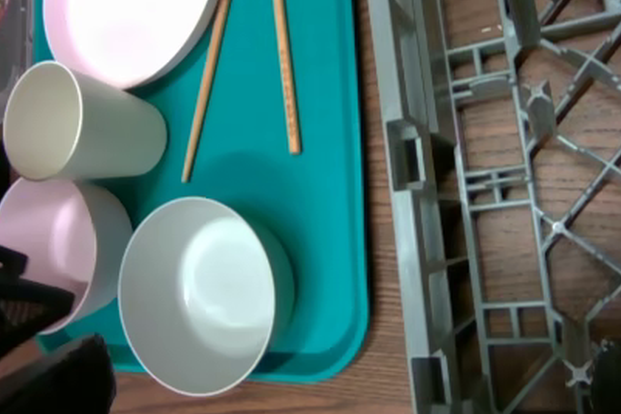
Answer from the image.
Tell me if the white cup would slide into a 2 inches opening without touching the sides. Nope.
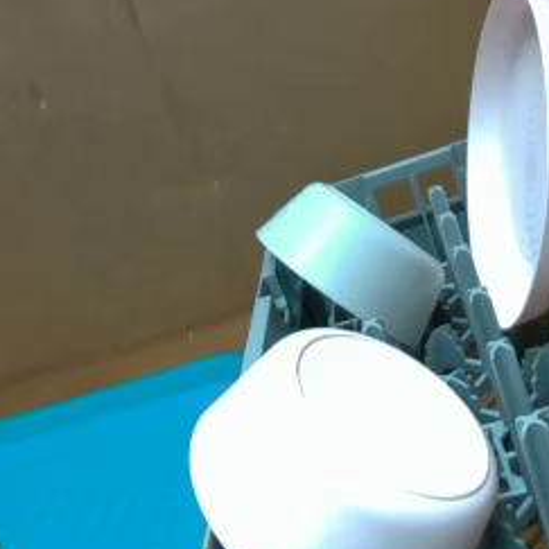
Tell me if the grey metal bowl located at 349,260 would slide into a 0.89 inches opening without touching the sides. Nope.
